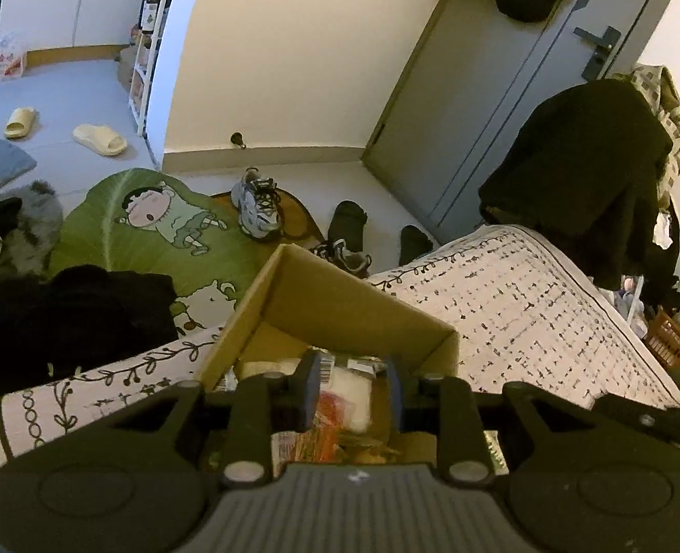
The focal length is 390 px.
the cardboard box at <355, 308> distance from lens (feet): 1.0
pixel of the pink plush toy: not in the image
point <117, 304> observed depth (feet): 2.2
